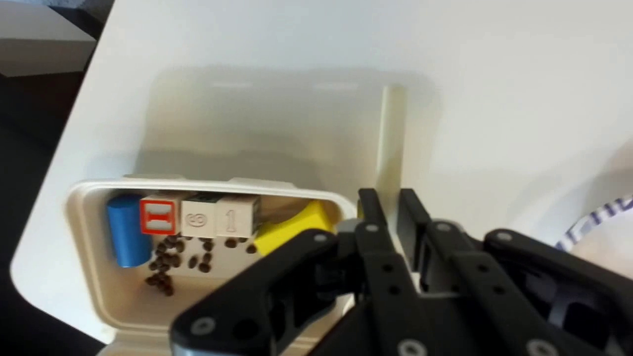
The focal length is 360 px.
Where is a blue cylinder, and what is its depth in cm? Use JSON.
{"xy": [129, 232], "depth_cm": 32.2}
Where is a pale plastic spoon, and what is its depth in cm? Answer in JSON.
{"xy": [392, 133], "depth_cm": 16.3}
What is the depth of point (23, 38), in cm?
70.5
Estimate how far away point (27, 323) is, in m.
0.727
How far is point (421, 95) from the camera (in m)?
0.288
